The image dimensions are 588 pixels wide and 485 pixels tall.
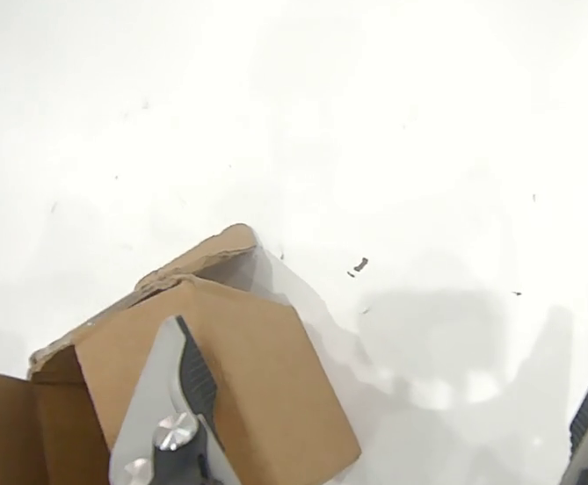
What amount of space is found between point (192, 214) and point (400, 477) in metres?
0.180

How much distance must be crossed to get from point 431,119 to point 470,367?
0.424 ft

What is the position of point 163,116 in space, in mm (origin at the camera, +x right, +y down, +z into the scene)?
(-77, -79, 294)

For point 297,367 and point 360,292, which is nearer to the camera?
point 297,367

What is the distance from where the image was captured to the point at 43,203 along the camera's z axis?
1.024ft

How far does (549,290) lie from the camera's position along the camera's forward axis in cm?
17.2

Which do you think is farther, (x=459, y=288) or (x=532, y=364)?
(x=459, y=288)

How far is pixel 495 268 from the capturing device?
0.185 m

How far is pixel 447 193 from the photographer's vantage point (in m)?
0.205

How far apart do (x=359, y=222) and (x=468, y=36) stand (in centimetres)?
11.9

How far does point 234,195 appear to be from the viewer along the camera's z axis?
25.4cm

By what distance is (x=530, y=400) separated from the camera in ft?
0.529

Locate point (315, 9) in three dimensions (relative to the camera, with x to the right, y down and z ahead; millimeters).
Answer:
(16, -143, 275)

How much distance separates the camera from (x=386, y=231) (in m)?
0.212

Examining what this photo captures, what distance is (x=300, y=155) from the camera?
246mm

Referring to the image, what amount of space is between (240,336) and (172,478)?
7.1 cm

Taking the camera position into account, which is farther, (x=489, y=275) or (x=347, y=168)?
(x=347, y=168)

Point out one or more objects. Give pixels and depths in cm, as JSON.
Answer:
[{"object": "carton", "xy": [255, 383], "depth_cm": 13.8}]
